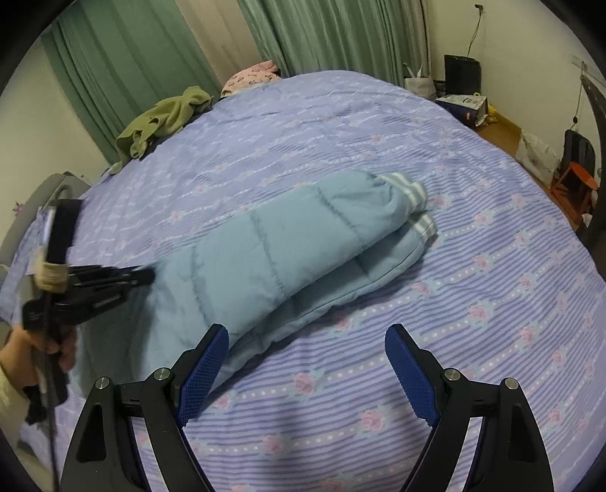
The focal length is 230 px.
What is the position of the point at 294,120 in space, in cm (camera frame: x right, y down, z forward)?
(-2.8, -33.1, 48.1)

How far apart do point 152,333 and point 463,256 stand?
0.331m

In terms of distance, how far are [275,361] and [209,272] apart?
9.8cm

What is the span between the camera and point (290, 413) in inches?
6.30

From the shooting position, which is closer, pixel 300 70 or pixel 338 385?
pixel 338 385

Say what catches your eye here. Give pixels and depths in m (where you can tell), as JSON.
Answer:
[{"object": "red stool", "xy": [576, 182]}, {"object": "purple flowered bed cover", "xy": [474, 310], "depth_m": 0.171}, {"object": "green garment", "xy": [163, 117], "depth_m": 0.777}]

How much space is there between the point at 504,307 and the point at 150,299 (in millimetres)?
363

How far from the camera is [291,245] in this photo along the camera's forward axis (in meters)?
0.186

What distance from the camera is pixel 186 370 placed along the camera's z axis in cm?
7.3

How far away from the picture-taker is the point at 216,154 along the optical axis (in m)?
0.460

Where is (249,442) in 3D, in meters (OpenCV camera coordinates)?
(-0.048, 0.154, 0.149)

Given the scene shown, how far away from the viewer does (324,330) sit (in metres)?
0.197

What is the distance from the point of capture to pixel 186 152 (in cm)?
55.5

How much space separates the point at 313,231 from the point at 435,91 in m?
2.289

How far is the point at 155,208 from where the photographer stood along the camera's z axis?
0.401 meters

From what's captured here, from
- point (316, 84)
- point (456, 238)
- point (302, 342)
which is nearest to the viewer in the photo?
point (302, 342)

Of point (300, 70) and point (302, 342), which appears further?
point (300, 70)

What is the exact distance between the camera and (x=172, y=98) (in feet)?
2.721
